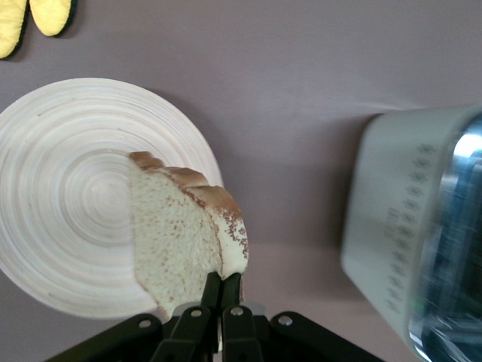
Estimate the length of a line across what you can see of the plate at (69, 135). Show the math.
Physical size ≈ 30.6 cm
Edges: (111, 80), (111, 317)
Apparent size = 317 − 80 = 237 px
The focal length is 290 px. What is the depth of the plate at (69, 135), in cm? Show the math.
Distance = focal length × physical size / apparent size = 290 × 30.6 / 237 = 37.4 cm
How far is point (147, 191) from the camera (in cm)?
19.3
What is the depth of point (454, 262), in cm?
24.4
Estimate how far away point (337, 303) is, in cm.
44.6
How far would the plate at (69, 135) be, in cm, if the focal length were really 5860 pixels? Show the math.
Distance = focal length × physical size / apparent size = 5860 × 30.6 / 237 = 756.6 cm
